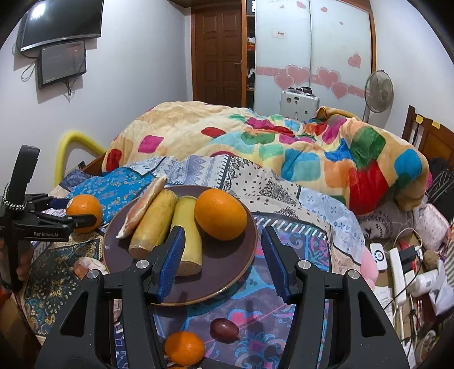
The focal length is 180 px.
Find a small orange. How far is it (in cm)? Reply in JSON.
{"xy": [82, 204], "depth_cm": 19.9}
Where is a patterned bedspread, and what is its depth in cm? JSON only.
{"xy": [347, 159], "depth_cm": 44.4}
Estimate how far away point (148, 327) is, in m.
0.040
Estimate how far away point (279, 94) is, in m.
1.669
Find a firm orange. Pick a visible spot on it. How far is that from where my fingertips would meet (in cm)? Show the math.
Where the fingertips would meet: at (223, 236), depth ≈ 12.9 cm
Firm orange: at (221, 215), depth ≈ 17.7 cm
Ahead = object depth − fingertip depth = 17.7 − 12.9 = 4.8 cm
Right of the fingertips ≈ -0.2 cm
Down from the fingertips ≈ -0.9 cm
Total distance = √(ahead² + right² + down²) = √(4.8² + (-0.2)² + (-0.9)²) = 4.9 cm
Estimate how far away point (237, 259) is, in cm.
17.6
